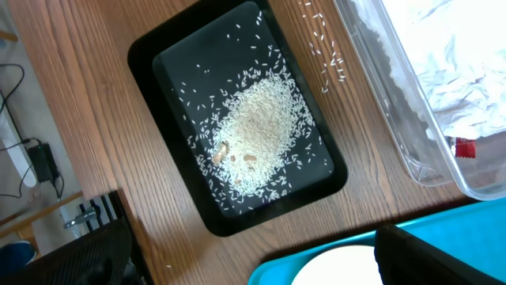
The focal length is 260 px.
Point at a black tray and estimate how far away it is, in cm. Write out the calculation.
Pixel: (204, 48)
Opposite edges: (167, 144), (303, 79)
Size in the image = √((303 - 167)² + (144 - 79)²) = 151 px
True size ≈ 19.9 cm
Distance = focal length × true size / size in the image = 260 × 19.9 / 151 = 34.3 cm
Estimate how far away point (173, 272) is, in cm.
37.9
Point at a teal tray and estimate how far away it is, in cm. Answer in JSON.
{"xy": [464, 230], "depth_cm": 30.6}
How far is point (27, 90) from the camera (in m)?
1.383
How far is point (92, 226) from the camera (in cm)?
37.8
